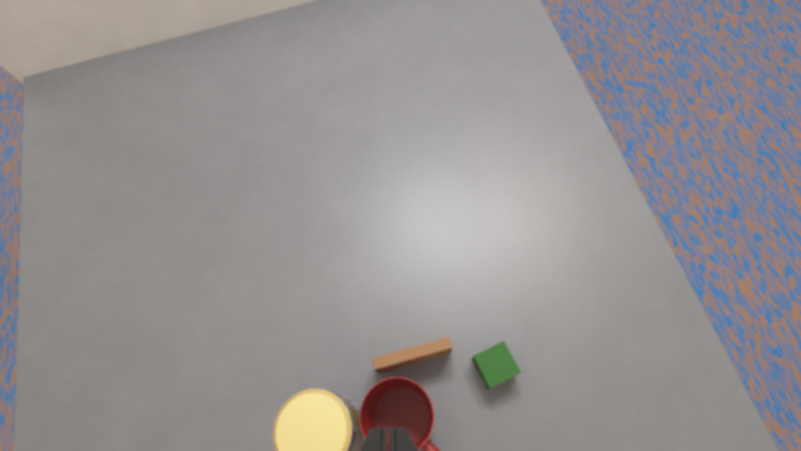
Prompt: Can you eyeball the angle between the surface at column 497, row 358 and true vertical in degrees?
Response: 90 degrees

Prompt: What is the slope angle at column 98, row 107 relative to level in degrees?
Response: 0 degrees

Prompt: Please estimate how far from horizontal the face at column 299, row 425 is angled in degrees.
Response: 0 degrees

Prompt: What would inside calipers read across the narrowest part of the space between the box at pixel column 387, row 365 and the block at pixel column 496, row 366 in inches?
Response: 1.0 inches

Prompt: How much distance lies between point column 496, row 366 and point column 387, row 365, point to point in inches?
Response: 4.6 inches

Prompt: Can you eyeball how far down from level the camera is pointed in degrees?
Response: 68 degrees

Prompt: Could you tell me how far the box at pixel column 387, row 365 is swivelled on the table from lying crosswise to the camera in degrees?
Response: 15 degrees

